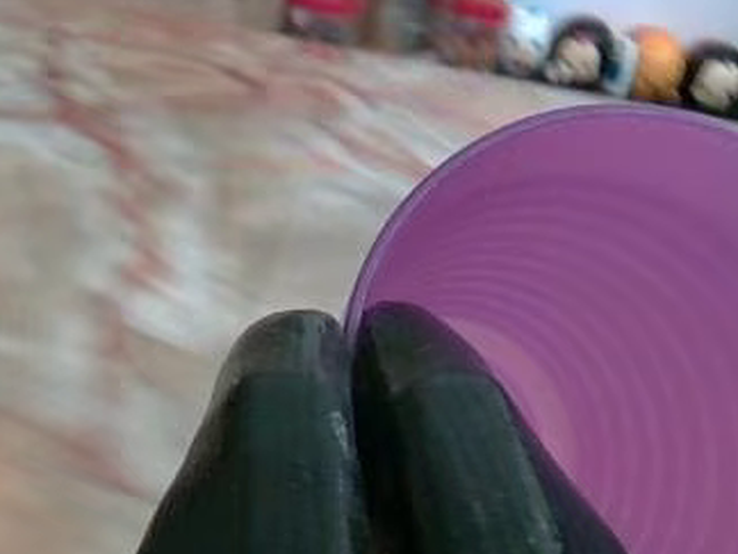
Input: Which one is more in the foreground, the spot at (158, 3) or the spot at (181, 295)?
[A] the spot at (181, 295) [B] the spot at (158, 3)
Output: A
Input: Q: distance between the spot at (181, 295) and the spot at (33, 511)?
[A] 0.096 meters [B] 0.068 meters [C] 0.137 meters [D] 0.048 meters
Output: C
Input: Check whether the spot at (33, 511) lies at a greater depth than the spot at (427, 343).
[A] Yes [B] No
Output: A
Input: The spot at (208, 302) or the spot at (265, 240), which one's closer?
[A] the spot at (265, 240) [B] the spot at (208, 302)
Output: B
